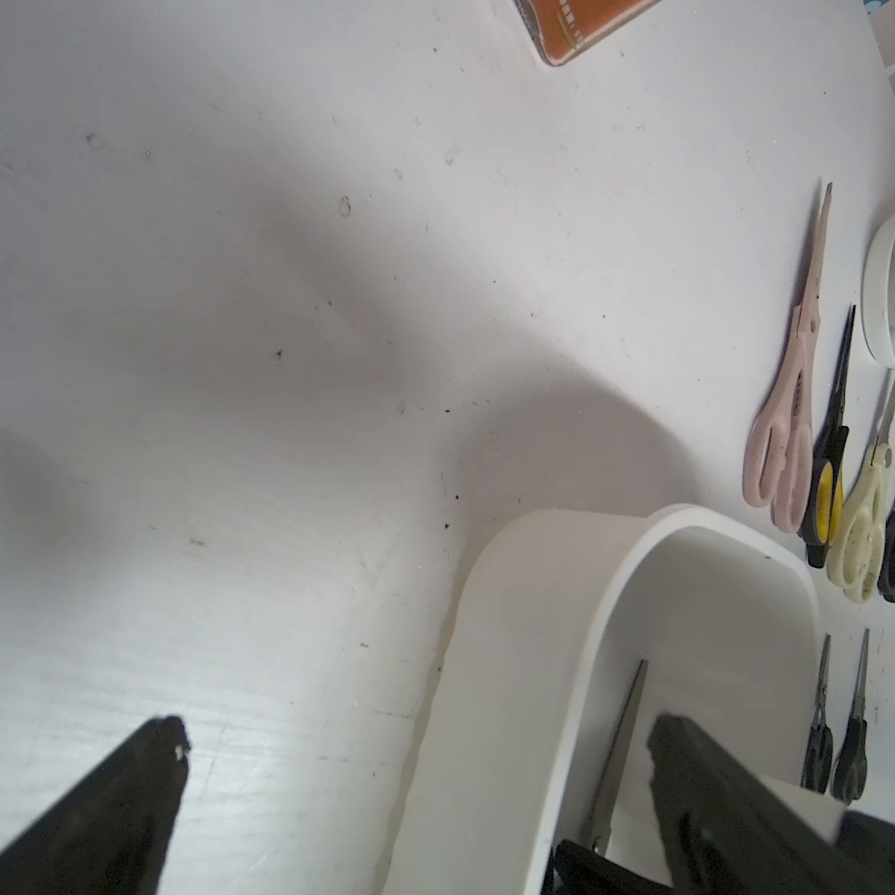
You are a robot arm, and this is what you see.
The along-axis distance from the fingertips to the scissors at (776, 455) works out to 217 mm.
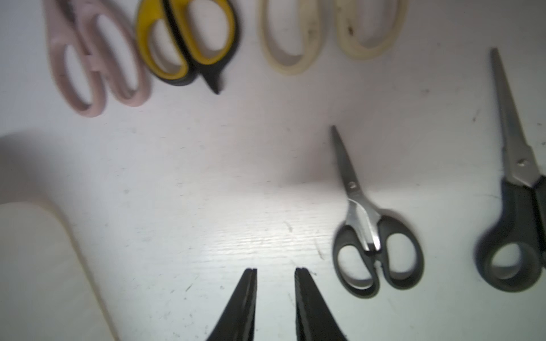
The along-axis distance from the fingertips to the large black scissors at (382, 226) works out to 36 mm.
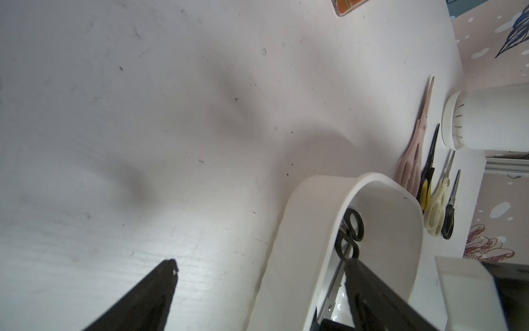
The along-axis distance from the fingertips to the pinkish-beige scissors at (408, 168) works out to 205 mm.
